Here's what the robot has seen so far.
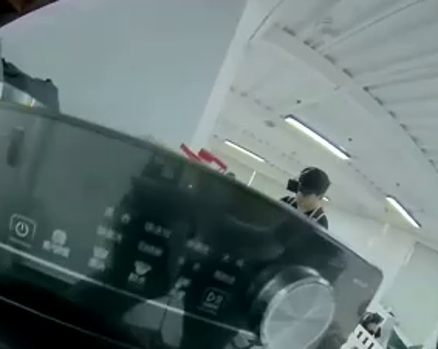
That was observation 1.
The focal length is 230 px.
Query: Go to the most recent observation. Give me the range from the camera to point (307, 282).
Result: 153 millimetres
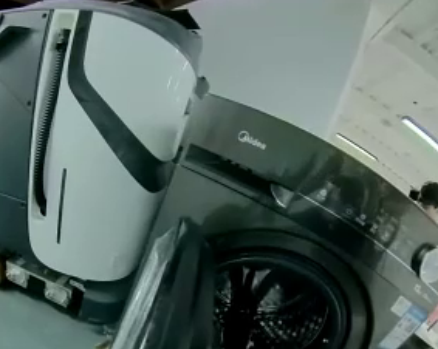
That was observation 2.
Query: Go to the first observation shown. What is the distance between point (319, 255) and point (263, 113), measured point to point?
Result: 4093 millimetres
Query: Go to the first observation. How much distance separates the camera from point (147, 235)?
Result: 131 millimetres
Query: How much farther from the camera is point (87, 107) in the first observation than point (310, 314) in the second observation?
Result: 910 millimetres
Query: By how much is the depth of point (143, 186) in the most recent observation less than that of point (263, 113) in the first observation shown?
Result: 3441 millimetres
